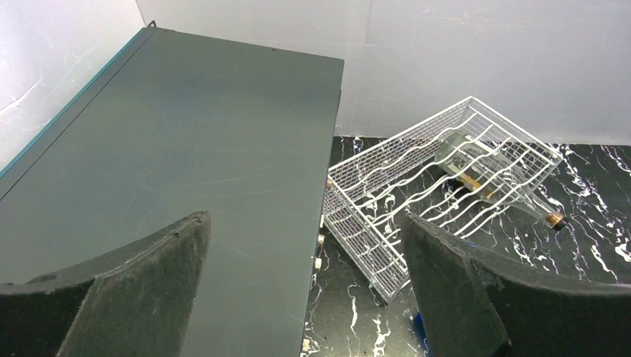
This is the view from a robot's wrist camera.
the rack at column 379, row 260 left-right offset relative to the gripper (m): 0.109 to the right
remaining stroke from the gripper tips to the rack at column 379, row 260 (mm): 138
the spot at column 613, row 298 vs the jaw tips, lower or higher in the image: lower
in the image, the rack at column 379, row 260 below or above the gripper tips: below
